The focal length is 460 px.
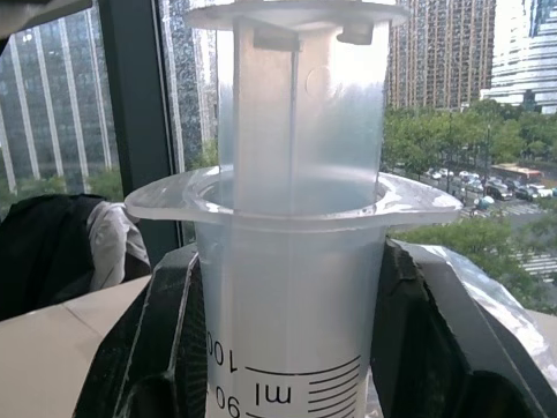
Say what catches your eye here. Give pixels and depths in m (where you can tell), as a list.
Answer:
- clear barrel [290,343]
- white plunger [299,79]: 0.071 m

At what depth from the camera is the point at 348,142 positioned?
7.5cm

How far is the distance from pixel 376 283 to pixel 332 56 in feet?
0.130

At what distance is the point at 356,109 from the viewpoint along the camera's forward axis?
0.075 m

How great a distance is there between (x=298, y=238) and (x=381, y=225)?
0.014 meters

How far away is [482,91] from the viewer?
941 mm

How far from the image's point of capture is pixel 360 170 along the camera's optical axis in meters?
0.077

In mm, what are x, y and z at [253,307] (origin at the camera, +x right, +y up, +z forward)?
(-4, -17, 77)

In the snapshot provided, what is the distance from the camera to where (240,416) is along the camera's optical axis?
0.276ft

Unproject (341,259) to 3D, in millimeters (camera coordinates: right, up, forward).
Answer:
(10, -8, 75)

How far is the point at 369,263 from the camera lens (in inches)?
3.10

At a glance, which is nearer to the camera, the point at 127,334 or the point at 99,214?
the point at 127,334

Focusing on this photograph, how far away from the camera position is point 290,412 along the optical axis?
0.269 feet

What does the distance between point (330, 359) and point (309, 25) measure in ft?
0.182

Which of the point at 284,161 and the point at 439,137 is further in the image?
the point at 439,137

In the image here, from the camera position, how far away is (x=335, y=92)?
7.3 centimetres

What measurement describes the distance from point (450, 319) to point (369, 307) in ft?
0.061
